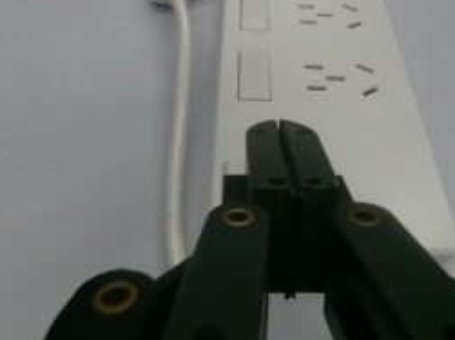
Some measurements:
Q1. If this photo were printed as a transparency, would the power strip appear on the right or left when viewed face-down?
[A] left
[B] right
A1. [A]

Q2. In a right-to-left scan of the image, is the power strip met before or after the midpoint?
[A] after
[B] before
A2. [B]

